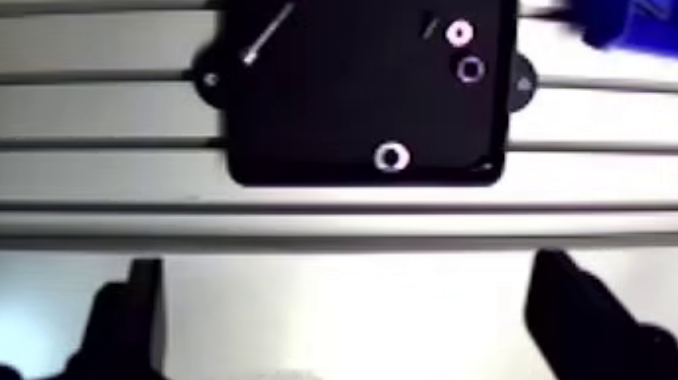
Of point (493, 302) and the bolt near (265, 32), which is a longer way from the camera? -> Point (493, 302)
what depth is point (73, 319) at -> About 56.0 cm
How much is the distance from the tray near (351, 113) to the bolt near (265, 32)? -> About 8.5 cm
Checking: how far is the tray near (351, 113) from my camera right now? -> About 53.0 cm
